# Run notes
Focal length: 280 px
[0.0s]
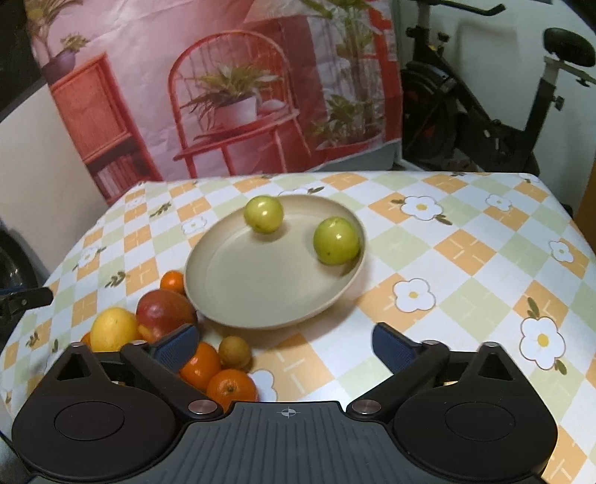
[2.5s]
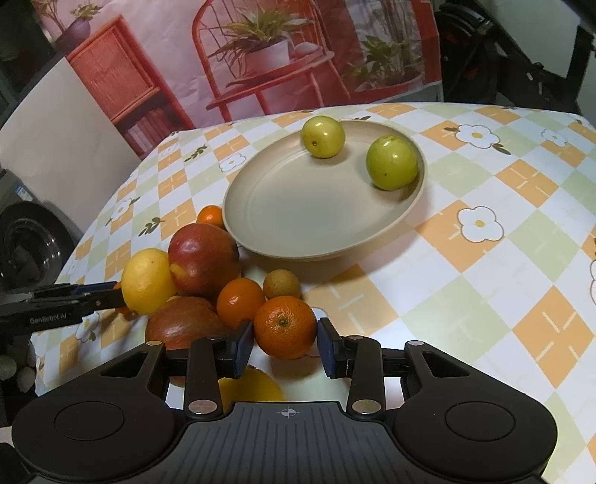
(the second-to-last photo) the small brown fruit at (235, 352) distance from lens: 8.4 in
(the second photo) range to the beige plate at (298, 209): 10.3 in
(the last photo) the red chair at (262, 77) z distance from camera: 29.4 in
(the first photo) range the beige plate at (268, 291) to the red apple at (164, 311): 4.1 in
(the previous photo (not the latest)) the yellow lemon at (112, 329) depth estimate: 8.8 in
